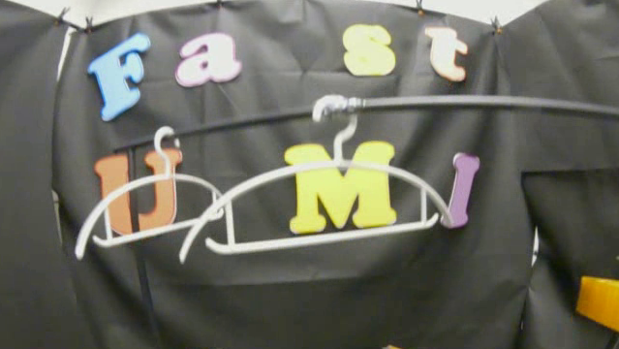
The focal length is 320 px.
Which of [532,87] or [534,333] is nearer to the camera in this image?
[534,333]

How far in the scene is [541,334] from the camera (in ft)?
2.402

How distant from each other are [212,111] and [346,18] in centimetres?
59.2

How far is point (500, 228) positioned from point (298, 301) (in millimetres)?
749

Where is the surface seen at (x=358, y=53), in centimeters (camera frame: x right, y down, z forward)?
(16.3, -46.4, 96.1)

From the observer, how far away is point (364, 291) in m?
0.896

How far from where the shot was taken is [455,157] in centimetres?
94.2

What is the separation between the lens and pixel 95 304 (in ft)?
2.530

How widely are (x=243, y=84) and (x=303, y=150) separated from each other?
1.011ft

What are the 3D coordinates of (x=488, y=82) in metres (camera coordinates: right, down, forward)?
(0.674, -0.424, 0.997)

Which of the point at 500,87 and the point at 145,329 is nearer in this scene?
the point at 145,329

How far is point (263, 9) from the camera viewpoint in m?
0.954

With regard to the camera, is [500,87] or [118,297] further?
[500,87]

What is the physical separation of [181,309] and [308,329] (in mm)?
410

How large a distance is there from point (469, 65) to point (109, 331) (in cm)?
169.2

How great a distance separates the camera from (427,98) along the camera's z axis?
1.061 ft

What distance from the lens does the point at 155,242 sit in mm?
815

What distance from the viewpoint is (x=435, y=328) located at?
2.921 feet

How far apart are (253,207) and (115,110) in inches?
23.57

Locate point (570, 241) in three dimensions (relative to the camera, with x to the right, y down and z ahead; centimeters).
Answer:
(94.0, 22.3, 79.3)

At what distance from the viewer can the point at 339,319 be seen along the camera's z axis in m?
0.881
